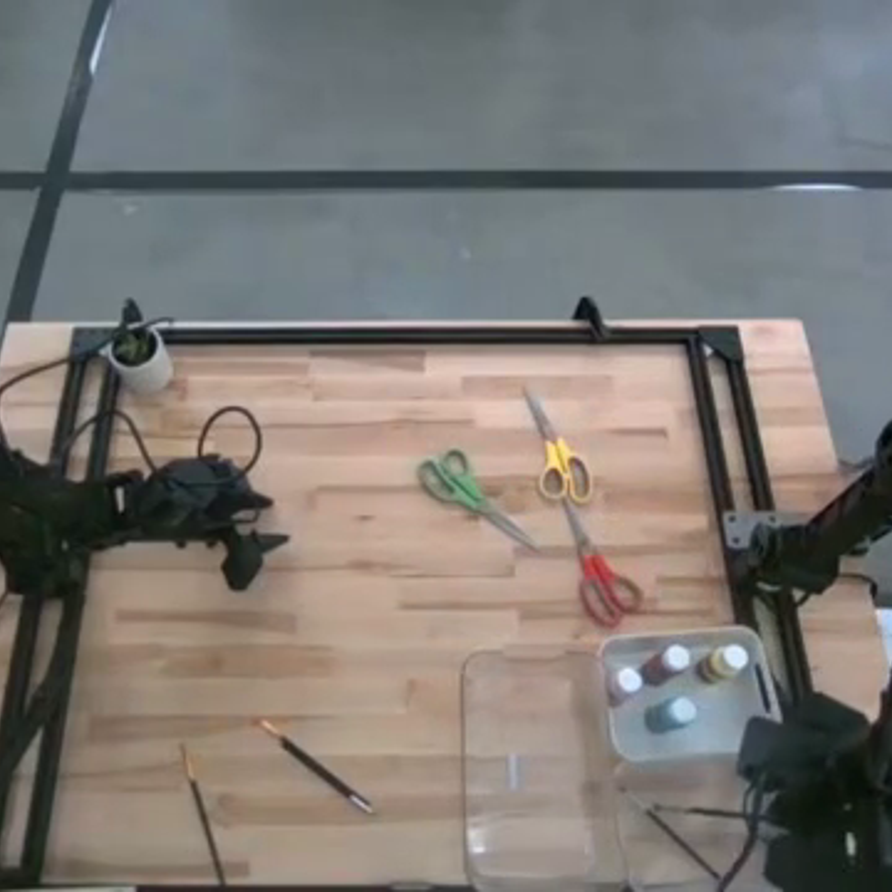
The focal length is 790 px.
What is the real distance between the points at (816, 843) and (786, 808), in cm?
4.2
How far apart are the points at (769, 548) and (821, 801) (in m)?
0.322
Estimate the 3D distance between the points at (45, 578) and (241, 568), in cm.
23.0
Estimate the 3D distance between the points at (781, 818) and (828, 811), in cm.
4.9
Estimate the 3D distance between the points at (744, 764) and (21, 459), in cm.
72.2
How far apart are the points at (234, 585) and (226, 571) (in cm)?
2.1
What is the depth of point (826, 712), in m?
0.724
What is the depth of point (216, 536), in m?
0.988
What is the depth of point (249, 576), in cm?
96.3
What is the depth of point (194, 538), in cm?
97.3
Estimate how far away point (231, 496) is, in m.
0.946
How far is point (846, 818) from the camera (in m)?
0.645
